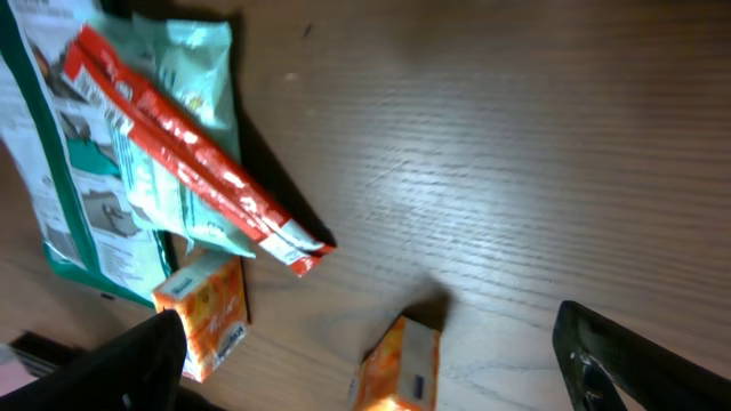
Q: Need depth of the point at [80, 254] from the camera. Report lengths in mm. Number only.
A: 290
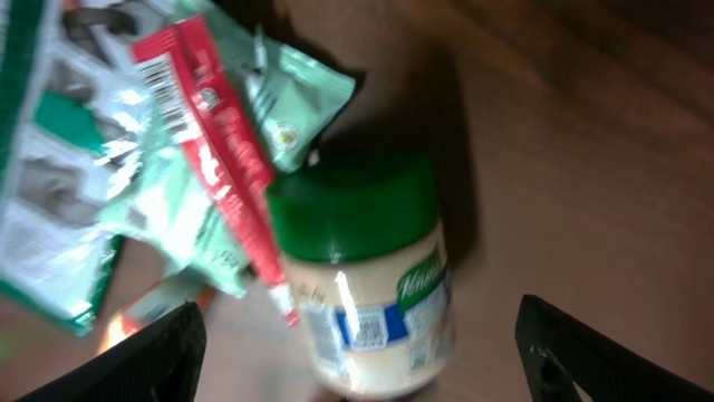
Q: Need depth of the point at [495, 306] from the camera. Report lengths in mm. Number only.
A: 189
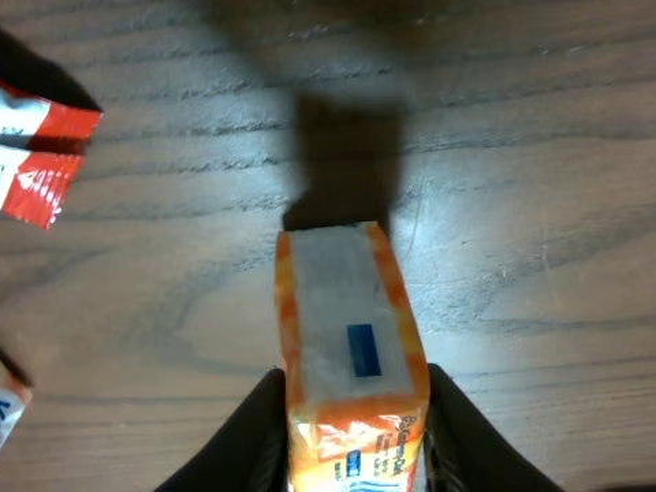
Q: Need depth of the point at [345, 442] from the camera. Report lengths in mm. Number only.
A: 80
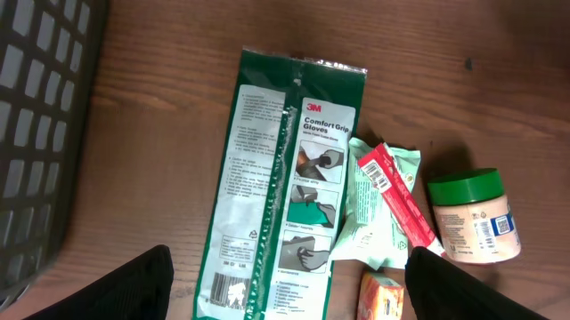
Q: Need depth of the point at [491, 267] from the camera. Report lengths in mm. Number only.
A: 329
